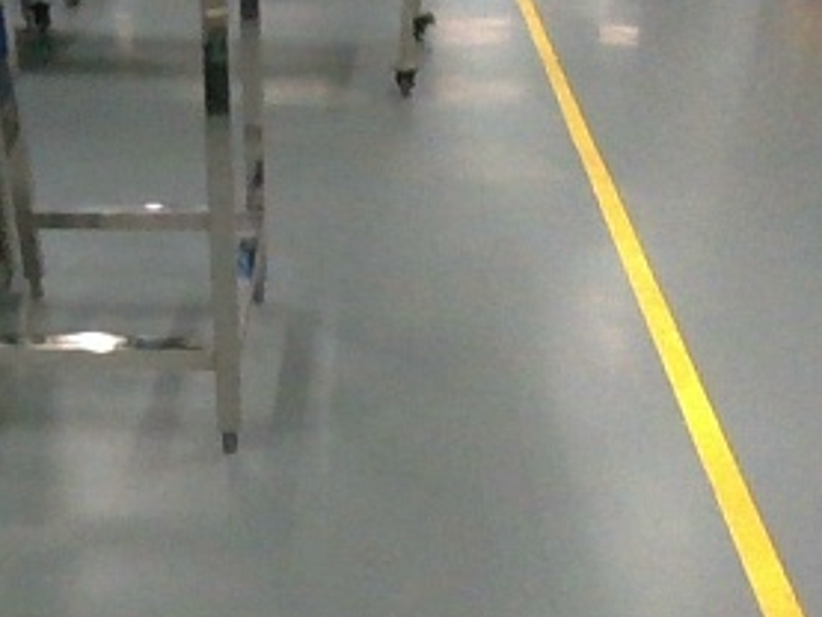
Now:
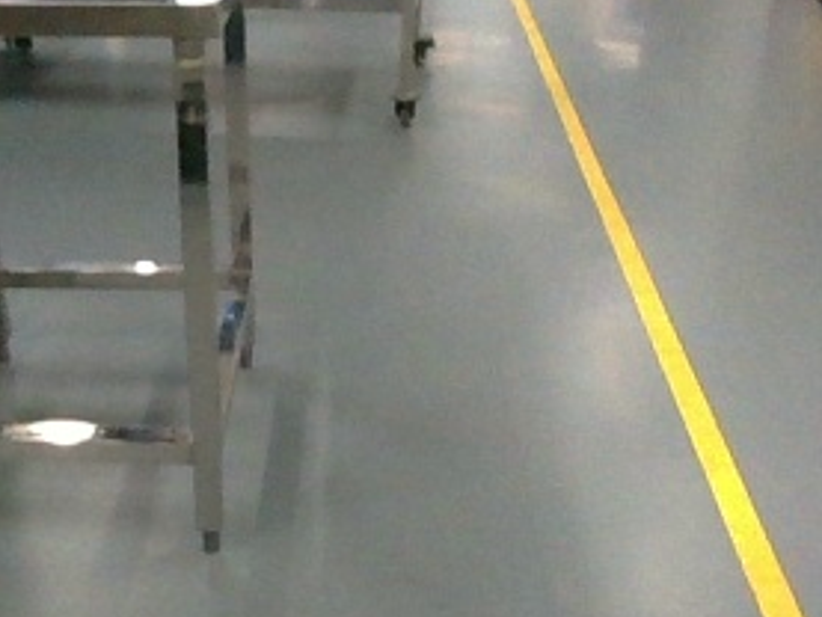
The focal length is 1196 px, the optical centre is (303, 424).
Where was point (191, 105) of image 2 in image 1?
[216, 46]
